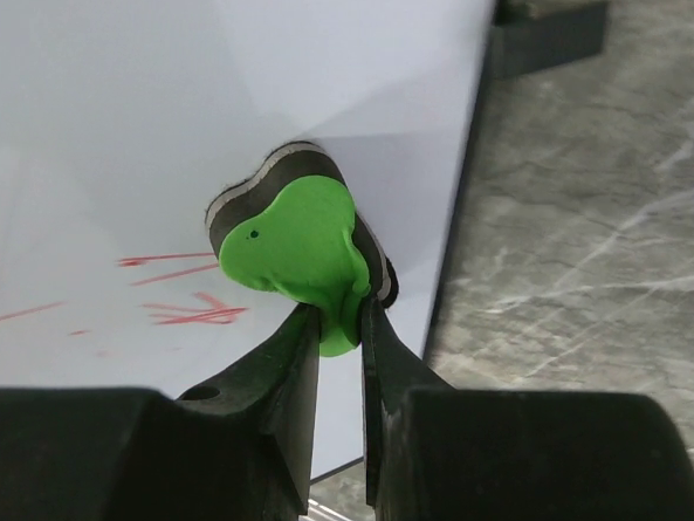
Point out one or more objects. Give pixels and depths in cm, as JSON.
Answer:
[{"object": "green eraser", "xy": [299, 247], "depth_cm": 13.0}]

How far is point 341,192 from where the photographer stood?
0.128 metres

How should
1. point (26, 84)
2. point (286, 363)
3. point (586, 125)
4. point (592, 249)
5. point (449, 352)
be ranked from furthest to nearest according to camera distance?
1. point (449, 352)
2. point (592, 249)
3. point (586, 125)
4. point (26, 84)
5. point (286, 363)

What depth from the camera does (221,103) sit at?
0.129m

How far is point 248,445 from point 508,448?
0.108 feet

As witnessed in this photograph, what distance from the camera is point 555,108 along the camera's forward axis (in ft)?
0.474

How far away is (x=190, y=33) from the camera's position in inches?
4.78

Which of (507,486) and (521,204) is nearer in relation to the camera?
(507,486)

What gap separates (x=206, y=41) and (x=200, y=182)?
0.039 metres

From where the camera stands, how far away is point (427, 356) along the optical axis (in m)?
0.244

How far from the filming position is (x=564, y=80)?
13.9 centimetres

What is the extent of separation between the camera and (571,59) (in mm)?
112

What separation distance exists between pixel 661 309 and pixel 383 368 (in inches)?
5.51

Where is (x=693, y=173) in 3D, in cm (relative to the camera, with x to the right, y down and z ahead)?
(10.8, -2.7, 13.9)

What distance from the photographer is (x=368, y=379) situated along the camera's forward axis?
0.083 metres

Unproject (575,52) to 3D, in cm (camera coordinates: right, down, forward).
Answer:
(5.7, -5.2, 11.2)

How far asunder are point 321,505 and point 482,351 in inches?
11.67

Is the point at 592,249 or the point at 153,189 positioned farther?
the point at 592,249
